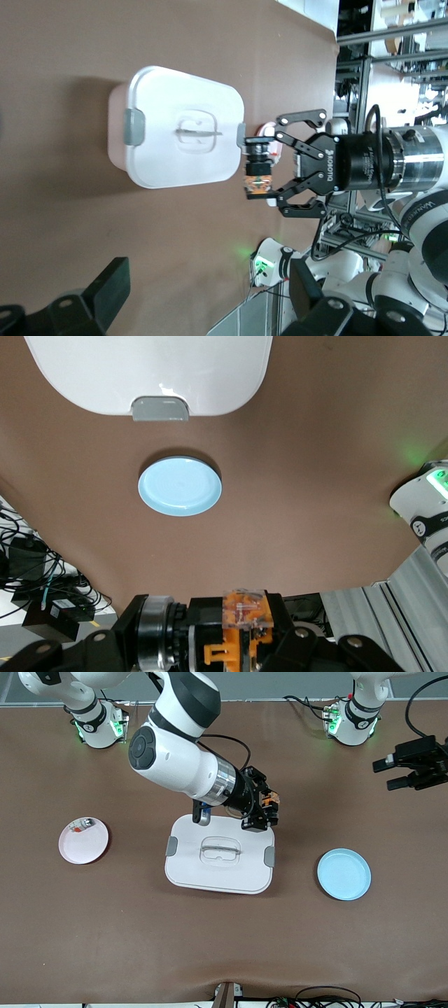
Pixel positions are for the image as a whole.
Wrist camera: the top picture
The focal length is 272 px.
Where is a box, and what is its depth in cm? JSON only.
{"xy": [176, 92], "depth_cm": 54.7}
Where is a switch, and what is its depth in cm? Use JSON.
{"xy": [257, 183], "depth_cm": 31.1}
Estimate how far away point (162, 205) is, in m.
0.754
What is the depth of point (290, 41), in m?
1.126
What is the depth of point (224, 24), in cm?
83.0
